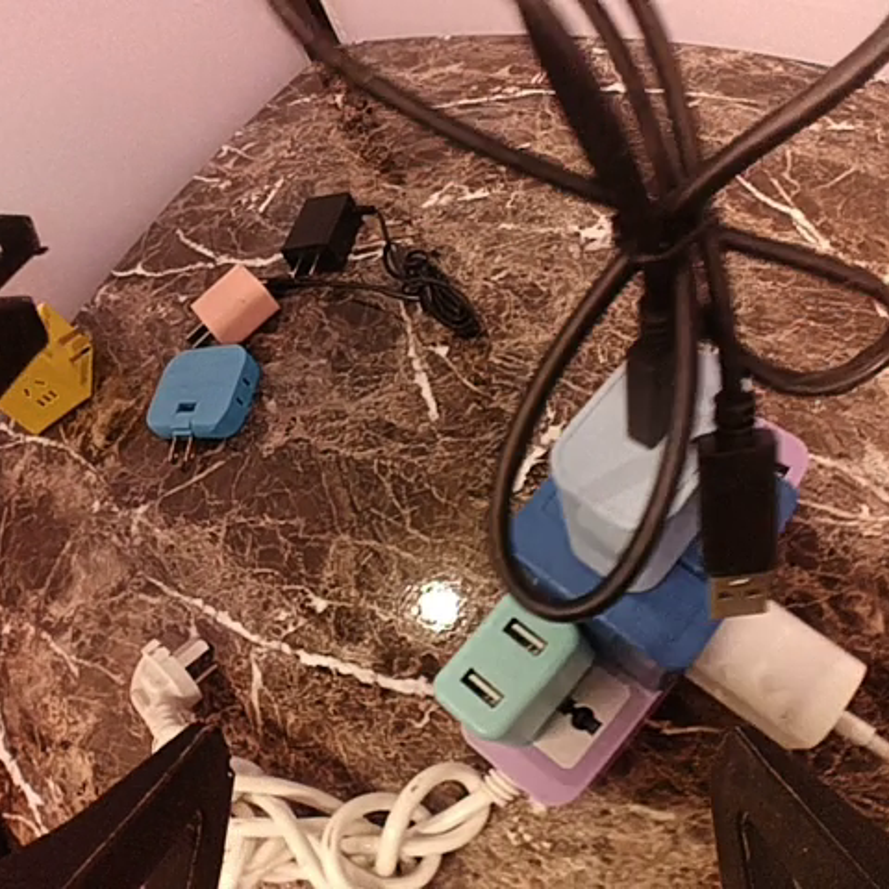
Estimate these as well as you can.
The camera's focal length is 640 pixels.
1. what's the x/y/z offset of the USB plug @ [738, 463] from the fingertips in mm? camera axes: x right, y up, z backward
(44, 49, -6)
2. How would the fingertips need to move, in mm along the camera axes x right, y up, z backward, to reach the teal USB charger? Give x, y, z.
(9, -10, -67)
